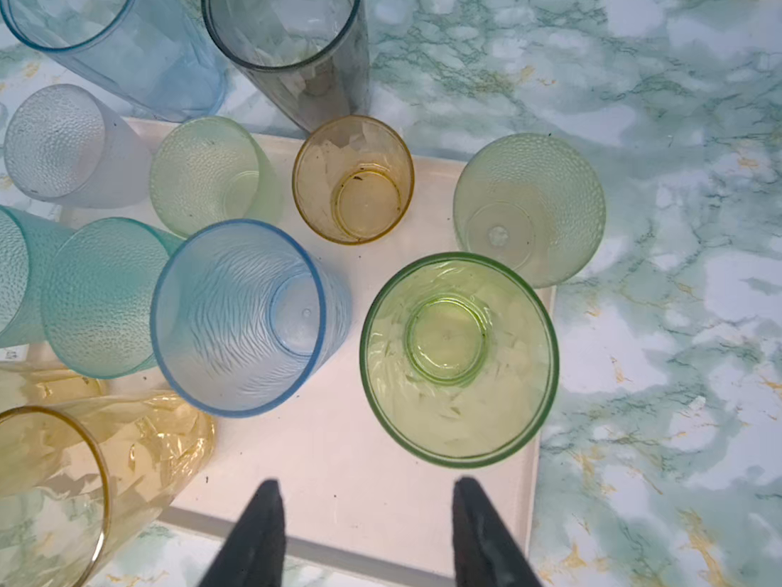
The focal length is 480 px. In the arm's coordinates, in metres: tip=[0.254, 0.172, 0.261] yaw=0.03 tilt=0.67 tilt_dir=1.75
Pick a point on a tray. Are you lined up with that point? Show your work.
Tray: at (367, 500)
Spot straight below the gripper: (390, 409)
Offset right in the image ≈ -0.024 m
Offset up in the image ≈ -0.076 m
Image right, in the arm's axes = (cos(yaw), sin(yaw)) = (cos(0.03), sin(0.03)) = (1.000, 0.030)
Image up, in the arm's axes = (-sin(yaw), cos(yaw)) = (-0.030, 1.000)
Move = offset right × image right + offset up × image up = -0.024 × (1.000, 0.030) + (-0.076) × (-0.030, 1.000) = (-0.022, -0.077) m
Goal = tip + move = (0.254, 0.172) + (-0.022, -0.077) = (0.232, 0.095) m
Distance to move = √((-0.022)² + (-0.077)²) = 0.080 m
Lined up (within 0.02 m)? 0.080 ≥ 0.02, so no
